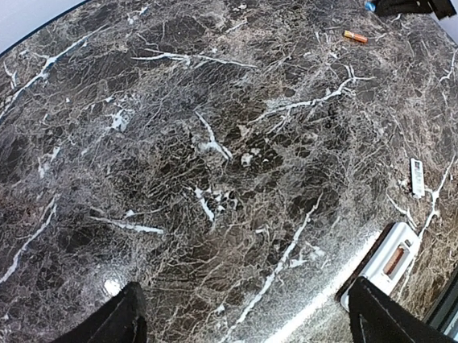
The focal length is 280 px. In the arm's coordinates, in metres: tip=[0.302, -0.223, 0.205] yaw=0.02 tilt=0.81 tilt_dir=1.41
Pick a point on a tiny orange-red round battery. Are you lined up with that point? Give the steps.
Tiny orange-red round battery: at (349, 35)
Going straight down, the gripper lands at: (215, 270)
Error right in the image ≈ 0.217 m
Error up in the image ≈ 0.348 m
Image right, in the arm's axes = (cos(yaw), sin(yaw)) = (cos(0.02), sin(0.02)) = (1.000, 0.020)
Image up, in the arm's axes = (-sin(yaw), cos(yaw)) = (-0.020, 1.000)
Move = error right × image right + error up × image up = 0.217 × (1.000, 0.020) + 0.348 × (-0.020, 1.000) = (0.210, 0.352) m
Goal = tip + move = (0.302, -0.223) + (0.210, 0.352) = (0.512, 0.129) m
Length of the move = √(0.210² + 0.352²) = 0.410 m
Lined up (within 0.02 m)? 0.410 ≥ 0.02, so no
